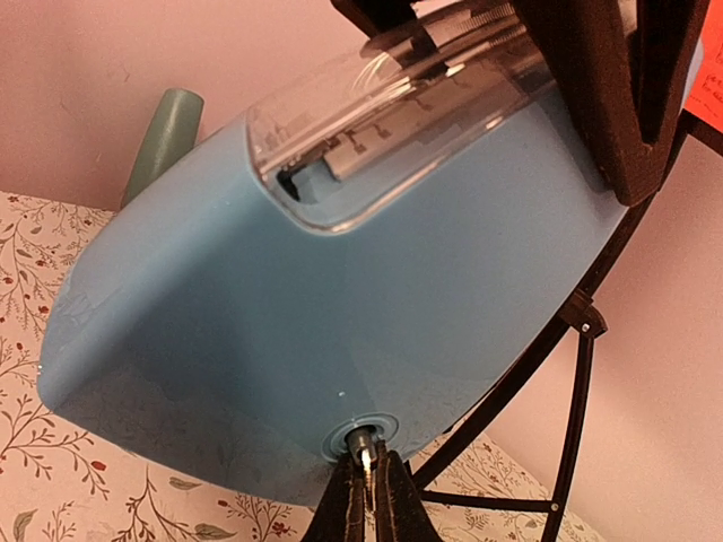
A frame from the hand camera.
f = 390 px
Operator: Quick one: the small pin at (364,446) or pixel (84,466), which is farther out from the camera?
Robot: pixel (84,466)
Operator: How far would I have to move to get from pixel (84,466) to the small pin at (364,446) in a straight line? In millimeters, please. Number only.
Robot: 251
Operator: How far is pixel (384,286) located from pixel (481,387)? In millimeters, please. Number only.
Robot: 50
